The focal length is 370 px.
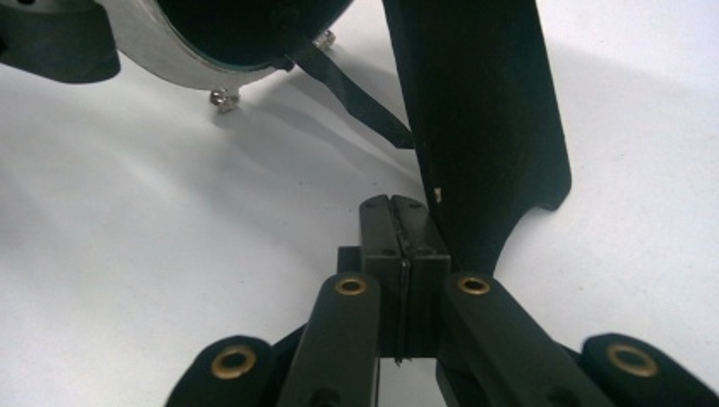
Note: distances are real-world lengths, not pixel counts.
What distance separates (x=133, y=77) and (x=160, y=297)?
116 mm

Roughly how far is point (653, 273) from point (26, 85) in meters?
0.263

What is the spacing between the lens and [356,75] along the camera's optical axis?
16.9cm

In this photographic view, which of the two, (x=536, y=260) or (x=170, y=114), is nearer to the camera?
(x=536, y=260)

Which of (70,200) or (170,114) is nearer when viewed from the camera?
(70,200)

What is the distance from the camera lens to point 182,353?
0.102 metres

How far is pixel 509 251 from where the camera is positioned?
119mm

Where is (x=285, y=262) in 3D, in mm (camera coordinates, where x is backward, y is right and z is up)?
(-118, -23, -19)

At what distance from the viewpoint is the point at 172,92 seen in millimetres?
165

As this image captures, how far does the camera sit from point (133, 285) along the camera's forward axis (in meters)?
0.114

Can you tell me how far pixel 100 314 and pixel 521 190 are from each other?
134mm

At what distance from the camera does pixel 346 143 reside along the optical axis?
146mm

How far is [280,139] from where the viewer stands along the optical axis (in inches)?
5.82

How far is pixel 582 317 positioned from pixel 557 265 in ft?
0.055

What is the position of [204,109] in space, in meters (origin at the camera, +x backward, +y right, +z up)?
(-0.159, -0.067, 0.041)

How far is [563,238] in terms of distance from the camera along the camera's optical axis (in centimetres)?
12.1

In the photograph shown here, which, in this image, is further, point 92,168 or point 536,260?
point 92,168
